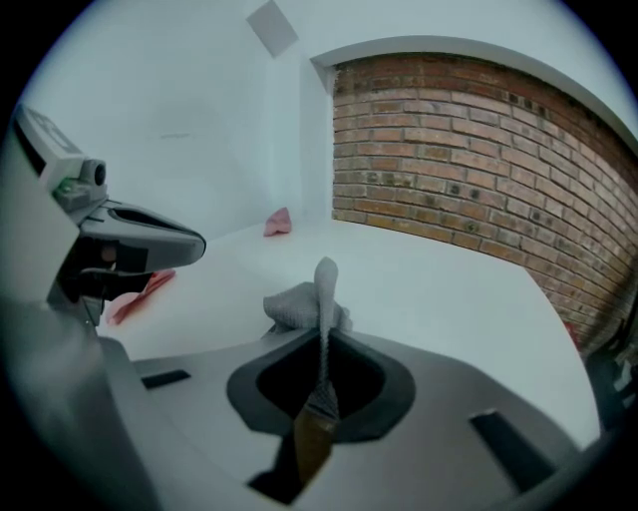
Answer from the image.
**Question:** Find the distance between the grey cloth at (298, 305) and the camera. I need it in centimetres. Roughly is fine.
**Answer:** I'd say 12 cm.

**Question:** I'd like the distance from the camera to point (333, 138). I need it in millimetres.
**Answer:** About 572 mm from the camera.

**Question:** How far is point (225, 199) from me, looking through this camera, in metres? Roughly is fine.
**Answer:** Point (225, 199) sits about 0.44 m away.

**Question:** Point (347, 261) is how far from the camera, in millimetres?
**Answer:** It's 262 mm away.

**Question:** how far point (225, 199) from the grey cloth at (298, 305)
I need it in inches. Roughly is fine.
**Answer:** 20 in

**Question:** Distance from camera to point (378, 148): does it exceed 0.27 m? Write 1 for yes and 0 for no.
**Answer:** 1

